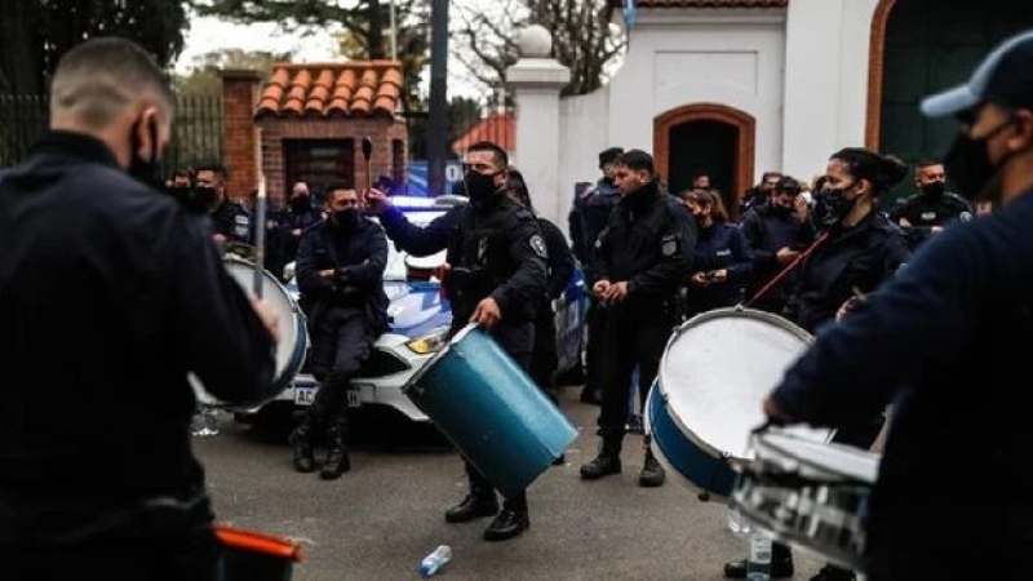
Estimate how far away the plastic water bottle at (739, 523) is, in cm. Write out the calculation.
Edge pixels: (728, 509), (745, 536)
Actual size ≈ 15.9 cm
Apparent size = √((745 - 728)² + (536 - 509)²) = 32 px
Focal length ≈ 1120 px
Depth = focal length × actual size / apparent size = 1120 × 15.9 / 32 = 556.5 cm
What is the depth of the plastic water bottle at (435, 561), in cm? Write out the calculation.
Edge pixels: (420, 575), (450, 547)
Actual size ≈ 19.7 cm
Apparent size = √((450 - 420)² + (575 - 547)²) = 41 px
Depth = focal length × actual size / apparent size = 1120 × 19.7 / 41 = 538.1 cm
